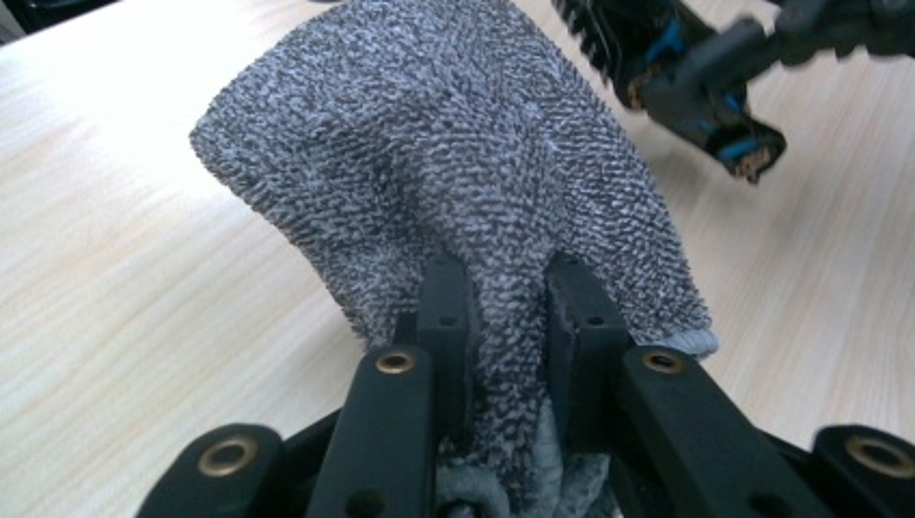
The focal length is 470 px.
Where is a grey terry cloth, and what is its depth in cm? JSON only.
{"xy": [415, 134], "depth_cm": 9.7}
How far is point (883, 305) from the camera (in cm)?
23.9
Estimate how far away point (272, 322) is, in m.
0.209
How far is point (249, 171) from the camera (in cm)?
10.2
